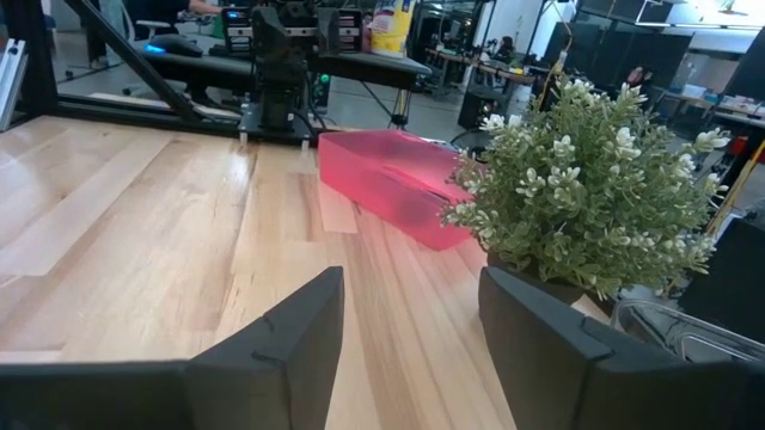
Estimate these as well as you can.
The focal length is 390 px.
the plant distance from fingertips: 171mm.
